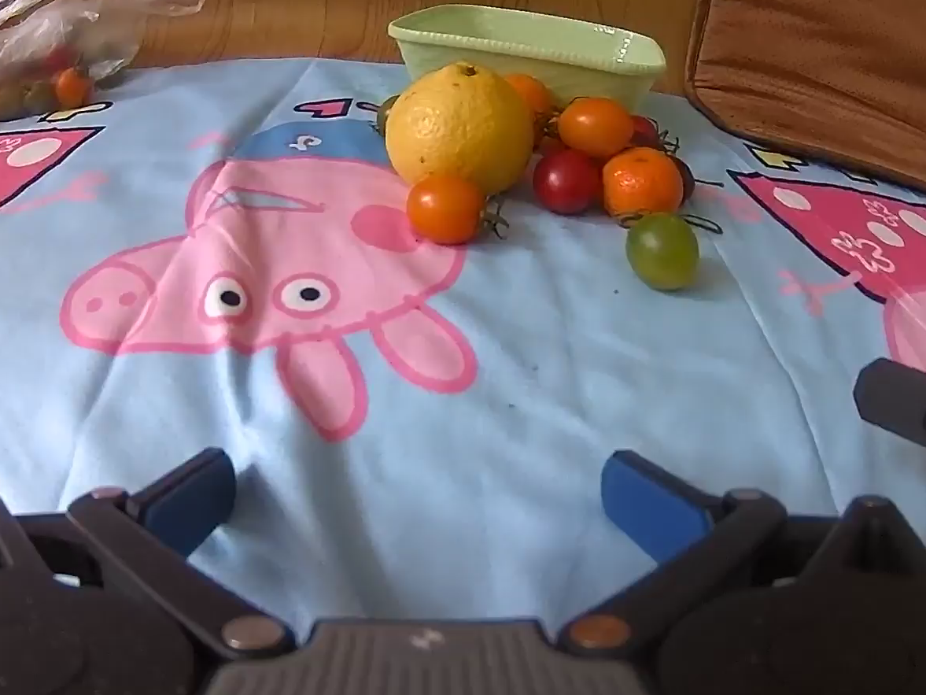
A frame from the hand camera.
Comparing the large yellow citrus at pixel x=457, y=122 and the green tomato at pixel x=662, y=250, the physically smaller object is the green tomato.
In the frame, the brown cushion at pixel x=833, y=44 relative to the red cherry tomato at pixel x=566, y=179 is on the right.
The green tomato at pixel x=662, y=250 is placed, relative to the large yellow citrus, to the right in this shot.
Vertical direction in the photo, the green tomato at pixel x=662, y=250 to the large yellow citrus: up.
the brown cushion at pixel x=833, y=44 is the destination; in depth from the camera, the orange tomato at pixel x=444, y=207 goes farther
the brown cushion at pixel x=833, y=44 is the destination; in depth from the camera, the large yellow citrus goes farther
Which way the brown cushion at pixel x=833, y=44 moves to reach the orange tomato at pixel x=444, y=207, left or right in the image: left.
the red cherry tomato at pixel x=566, y=179 is the destination; in depth from the camera, the brown cushion at pixel x=833, y=44 goes closer
